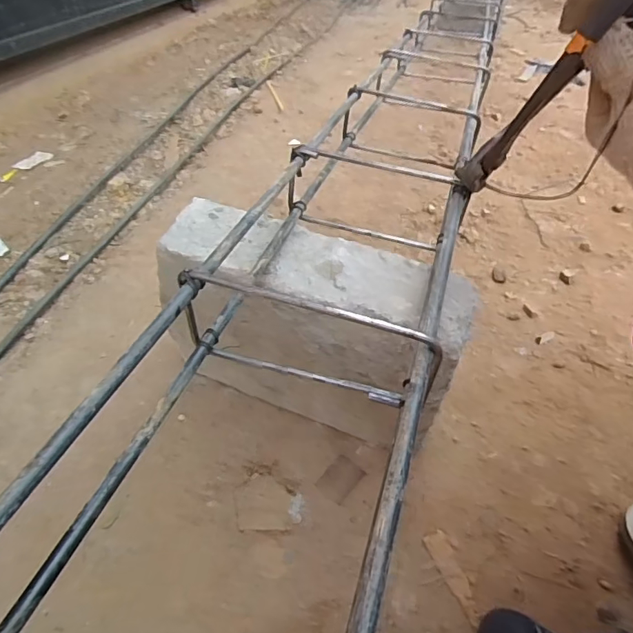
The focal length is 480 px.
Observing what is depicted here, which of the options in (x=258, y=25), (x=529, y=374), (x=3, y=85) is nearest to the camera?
(x=529, y=374)

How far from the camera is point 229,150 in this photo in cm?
102.9

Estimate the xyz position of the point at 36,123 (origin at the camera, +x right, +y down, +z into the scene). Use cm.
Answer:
(-62.6, -43.3, 108.2)

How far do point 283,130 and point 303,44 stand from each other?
872mm

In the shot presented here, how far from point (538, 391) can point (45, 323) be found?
0.614 meters

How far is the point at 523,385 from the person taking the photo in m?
0.590

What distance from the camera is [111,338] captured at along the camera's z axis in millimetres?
575

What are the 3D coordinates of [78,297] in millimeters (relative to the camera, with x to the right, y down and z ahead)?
(-314, -25, 640)

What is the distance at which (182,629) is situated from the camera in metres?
0.373

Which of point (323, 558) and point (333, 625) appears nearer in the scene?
point (333, 625)

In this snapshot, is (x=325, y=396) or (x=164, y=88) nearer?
(x=325, y=396)

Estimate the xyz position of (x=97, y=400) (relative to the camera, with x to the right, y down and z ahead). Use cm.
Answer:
(-9.2, 3.5, 20.2)

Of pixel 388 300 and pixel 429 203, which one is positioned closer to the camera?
pixel 388 300

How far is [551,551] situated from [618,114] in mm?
372

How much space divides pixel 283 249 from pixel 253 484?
222 mm

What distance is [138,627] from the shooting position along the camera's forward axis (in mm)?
373

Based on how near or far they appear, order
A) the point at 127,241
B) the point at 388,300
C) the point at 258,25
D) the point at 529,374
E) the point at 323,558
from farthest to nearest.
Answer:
the point at 258,25
the point at 127,241
the point at 529,374
the point at 323,558
the point at 388,300

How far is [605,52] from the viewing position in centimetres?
31.5

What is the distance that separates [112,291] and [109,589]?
37.9 centimetres

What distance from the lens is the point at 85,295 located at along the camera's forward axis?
0.642 meters

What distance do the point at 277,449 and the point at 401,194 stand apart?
621 millimetres

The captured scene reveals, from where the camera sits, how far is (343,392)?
1.539 feet

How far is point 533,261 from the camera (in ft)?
2.566
